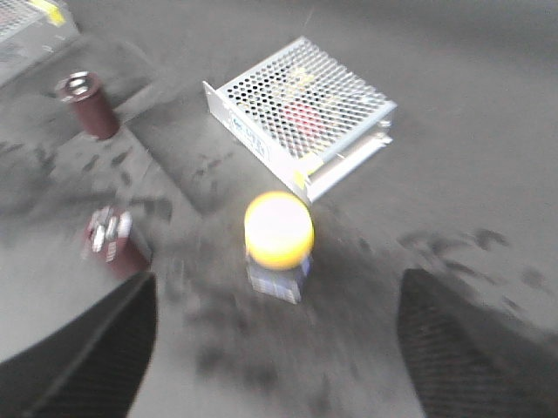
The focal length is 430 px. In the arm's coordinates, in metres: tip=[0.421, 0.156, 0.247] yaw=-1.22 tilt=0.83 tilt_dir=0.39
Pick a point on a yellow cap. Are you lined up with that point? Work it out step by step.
Yellow cap: pixel (277, 222)
Where the gripper would land, going straight down: (282, 364)
Offset right in the image ~ -0.003 m
Offset up in the image ~ 0.068 m
Image right, in the arm's axes = (cos(yaw), sin(yaw)) = (cos(-1.22), sin(-1.22)) = (0.344, -0.939)
Image up, in the arm's axes = (-sin(yaw), cos(yaw)) = (0.939, 0.344)
Move = offset right * image right + offset up * image up = -0.003 * (0.344, -0.939) + 0.068 * (0.939, 0.344) = (0.063, 0.026) m
Target = tip + move = (0.421, 0.156) + (0.063, 0.026) = (0.484, 0.182) m
Distance to move = sqrt(0.063**2 + 0.026**2) = 0.068 m
Lined up (within 0.02 m)? 0.068 >= 0.02, so no
